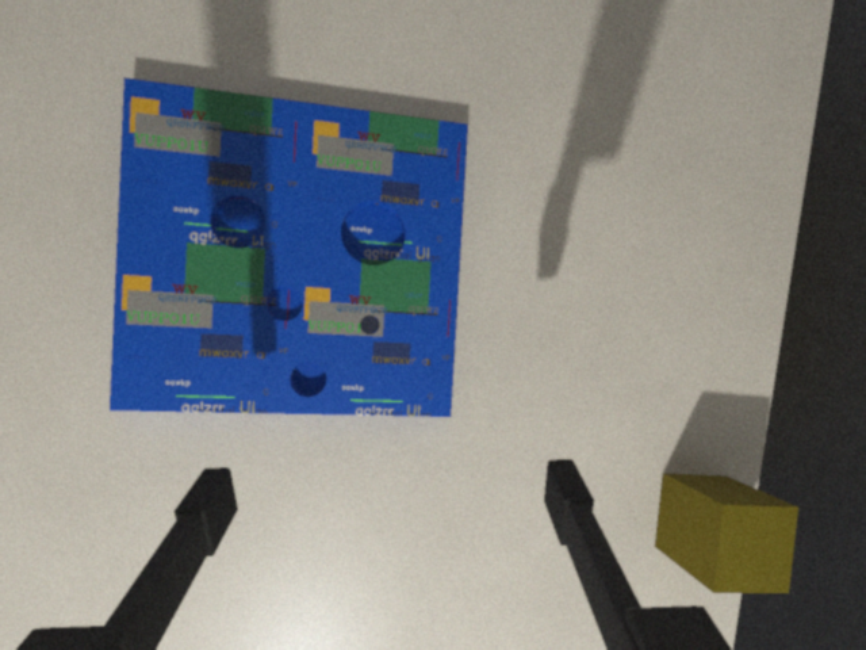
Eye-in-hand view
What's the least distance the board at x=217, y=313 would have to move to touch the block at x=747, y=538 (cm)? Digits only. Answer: 12
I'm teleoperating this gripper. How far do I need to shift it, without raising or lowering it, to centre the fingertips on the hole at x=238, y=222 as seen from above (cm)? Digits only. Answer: 11
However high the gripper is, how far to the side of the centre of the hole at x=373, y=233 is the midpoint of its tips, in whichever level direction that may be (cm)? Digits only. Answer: 9
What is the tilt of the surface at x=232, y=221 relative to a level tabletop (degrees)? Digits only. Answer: 0
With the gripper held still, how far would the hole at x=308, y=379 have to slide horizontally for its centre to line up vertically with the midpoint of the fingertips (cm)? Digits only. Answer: 4
